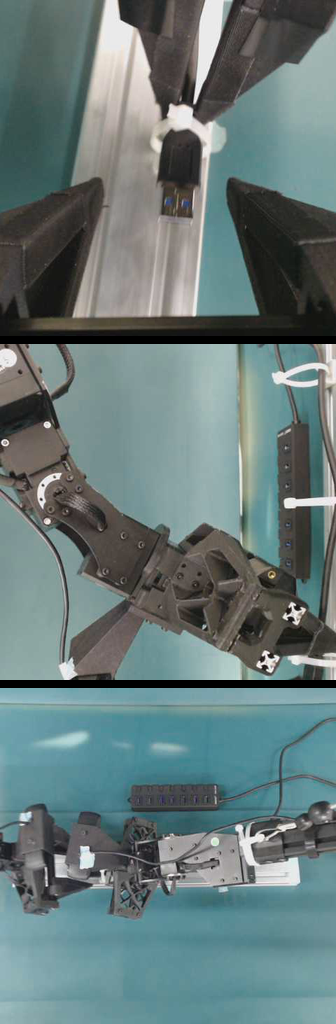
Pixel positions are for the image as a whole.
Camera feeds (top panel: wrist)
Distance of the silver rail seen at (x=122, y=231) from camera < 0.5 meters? Yes.
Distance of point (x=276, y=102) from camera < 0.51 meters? Yes.
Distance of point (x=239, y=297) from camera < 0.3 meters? Yes.
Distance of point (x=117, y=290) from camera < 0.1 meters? No.
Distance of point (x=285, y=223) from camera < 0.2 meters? Yes.
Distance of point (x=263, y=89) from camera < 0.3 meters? Yes.
